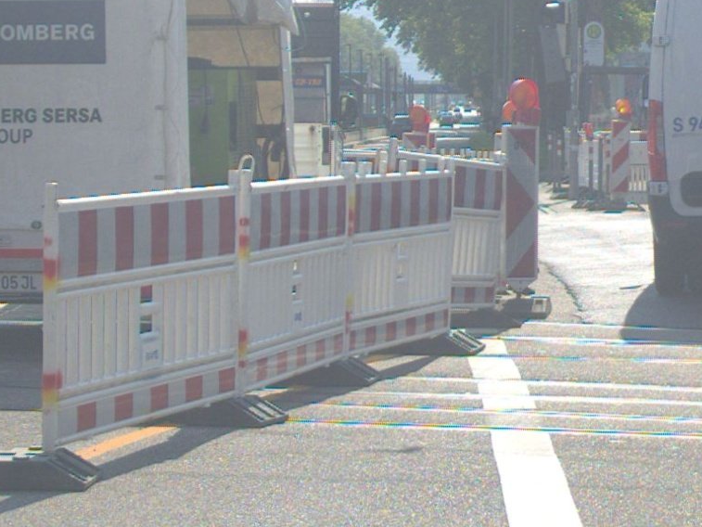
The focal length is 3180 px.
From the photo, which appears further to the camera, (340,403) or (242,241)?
(340,403)

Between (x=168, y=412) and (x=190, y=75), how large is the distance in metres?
4.91

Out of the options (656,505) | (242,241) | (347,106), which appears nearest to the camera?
(656,505)

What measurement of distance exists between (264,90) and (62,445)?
23.6ft

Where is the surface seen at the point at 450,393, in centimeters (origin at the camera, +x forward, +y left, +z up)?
(1573, -49, -64)

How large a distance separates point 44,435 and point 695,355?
545 cm

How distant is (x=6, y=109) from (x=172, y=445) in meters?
4.36

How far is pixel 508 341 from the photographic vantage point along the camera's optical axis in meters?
19.0

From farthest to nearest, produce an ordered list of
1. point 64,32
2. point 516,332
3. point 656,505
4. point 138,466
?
point 516,332 → point 64,32 → point 138,466 → point 656,505

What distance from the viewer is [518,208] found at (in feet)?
65.9

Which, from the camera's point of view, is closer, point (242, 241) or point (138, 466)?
point (138, 466)

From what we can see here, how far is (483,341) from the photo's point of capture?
18024mm

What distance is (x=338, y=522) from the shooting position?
11.0 m

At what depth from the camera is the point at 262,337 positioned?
1396 cm

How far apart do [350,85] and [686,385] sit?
31.6 ft

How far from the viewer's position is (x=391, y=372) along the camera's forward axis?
53.3 feet

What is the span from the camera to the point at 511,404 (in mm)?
15046

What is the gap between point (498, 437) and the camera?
13.8 meters

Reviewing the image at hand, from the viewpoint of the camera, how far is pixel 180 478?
40.6 ft

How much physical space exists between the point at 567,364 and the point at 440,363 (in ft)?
2.29

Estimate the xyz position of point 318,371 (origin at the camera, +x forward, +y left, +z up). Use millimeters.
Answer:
(14920, 152, -500)

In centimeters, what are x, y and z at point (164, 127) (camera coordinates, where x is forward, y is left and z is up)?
(1752, 102, 74)

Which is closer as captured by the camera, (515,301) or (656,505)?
(656,505)
